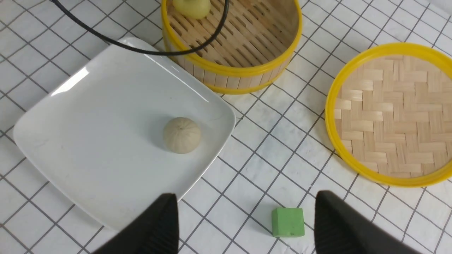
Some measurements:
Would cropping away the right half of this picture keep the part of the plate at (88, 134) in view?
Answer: yes
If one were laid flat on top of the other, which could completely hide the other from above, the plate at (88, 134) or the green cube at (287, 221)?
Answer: the plate
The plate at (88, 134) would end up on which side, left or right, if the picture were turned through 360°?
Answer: left
